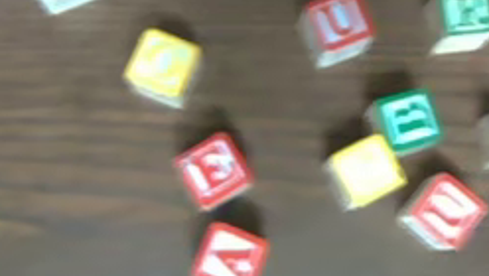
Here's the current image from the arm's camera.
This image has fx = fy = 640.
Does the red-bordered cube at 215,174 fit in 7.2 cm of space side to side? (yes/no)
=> yes
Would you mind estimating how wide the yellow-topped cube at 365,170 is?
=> 3.4 cm
